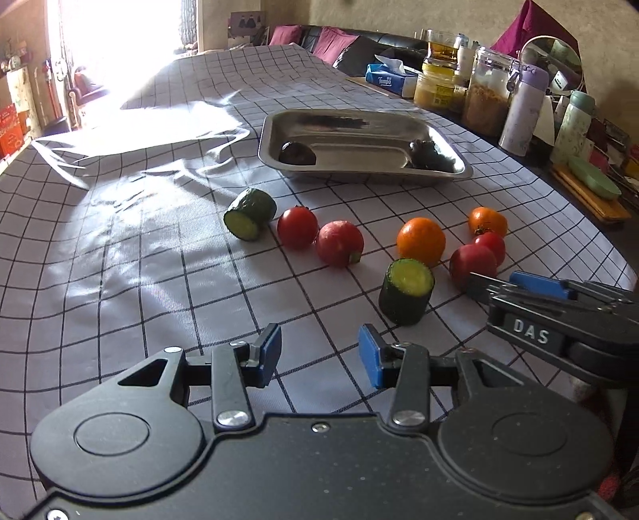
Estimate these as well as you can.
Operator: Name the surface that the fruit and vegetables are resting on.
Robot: A table with a checked cloth
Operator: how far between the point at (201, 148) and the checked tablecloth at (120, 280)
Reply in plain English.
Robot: Straight line: 23.6 cm.
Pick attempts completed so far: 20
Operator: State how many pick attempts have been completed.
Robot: 20 pick attempts have been completed.
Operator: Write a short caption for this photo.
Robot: Robot gripper facing scattered produce
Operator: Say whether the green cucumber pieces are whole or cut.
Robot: Cut
